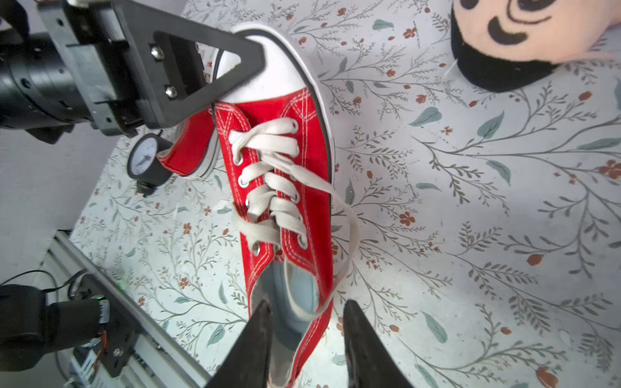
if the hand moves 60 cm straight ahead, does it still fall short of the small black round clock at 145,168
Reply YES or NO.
NO
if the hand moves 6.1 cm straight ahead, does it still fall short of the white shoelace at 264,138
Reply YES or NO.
YES
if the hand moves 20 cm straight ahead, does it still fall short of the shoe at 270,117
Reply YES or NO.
NO
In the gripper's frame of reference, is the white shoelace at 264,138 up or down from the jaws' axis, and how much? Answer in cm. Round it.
up by 5
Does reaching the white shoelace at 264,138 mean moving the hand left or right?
left
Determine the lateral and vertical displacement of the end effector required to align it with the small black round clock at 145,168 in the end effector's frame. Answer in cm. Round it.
left by 29; down by 5
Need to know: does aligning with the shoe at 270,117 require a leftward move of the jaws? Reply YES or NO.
YES
